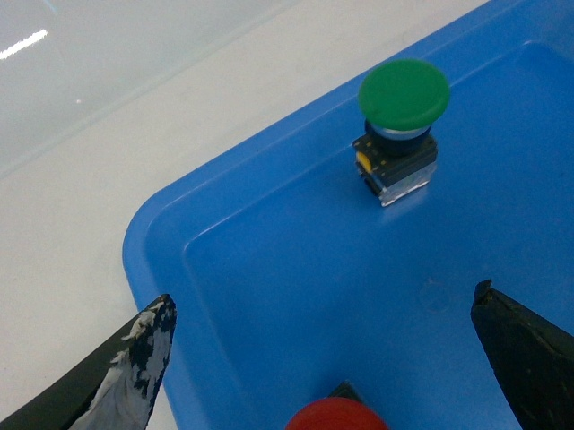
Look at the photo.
[INFO] distance from the spot at (524, 395) to the red cap at (336, 415): 5.3 centimeters
[INFO] depth reading for the spot at (524, 395): 7.9 centimeters
[INFO] measured depth of the green button at (404, 94): 15.3 centimeters
[INFO] closer: the spot at (201, 72) or the red cap at (336, 415): the red cap at (336, 415)
[INFO] the spot at (100, 229) distance from viewpoint: 24.9 centimeters
